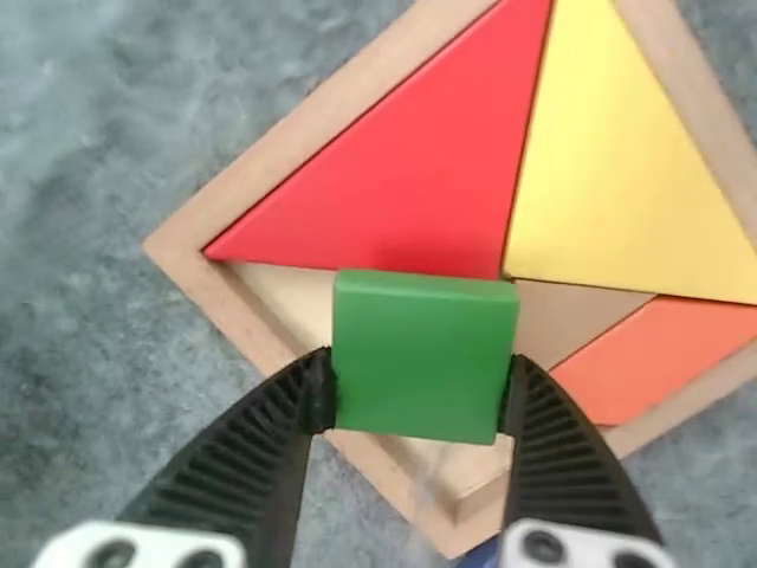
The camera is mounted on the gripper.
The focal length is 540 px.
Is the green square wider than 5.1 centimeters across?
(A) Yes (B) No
B

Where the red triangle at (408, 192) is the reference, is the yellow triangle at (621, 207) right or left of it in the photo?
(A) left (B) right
B

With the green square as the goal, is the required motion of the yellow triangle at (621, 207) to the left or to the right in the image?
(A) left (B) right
A

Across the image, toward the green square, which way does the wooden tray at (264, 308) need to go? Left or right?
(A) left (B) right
B

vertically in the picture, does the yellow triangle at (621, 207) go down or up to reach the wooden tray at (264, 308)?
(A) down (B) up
A

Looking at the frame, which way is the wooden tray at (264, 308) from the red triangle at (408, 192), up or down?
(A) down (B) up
A

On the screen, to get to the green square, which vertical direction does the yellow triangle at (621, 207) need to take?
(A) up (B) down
B

